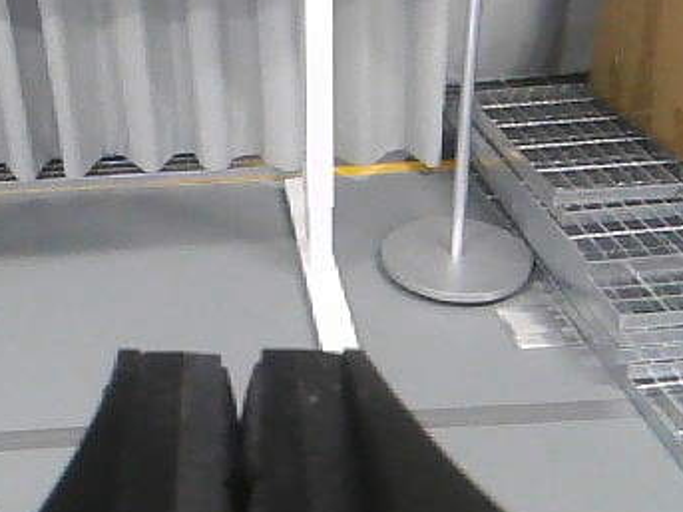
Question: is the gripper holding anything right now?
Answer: no, the gripper looks empty and isn't touching anything.

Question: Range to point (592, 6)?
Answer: 2.35m.

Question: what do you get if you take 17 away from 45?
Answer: twenty-eight

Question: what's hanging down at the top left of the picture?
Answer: a pleated curtain

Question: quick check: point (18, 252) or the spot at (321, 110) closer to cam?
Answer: The spot at (321, 110).

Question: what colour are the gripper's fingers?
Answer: the gripper's fingers are black.

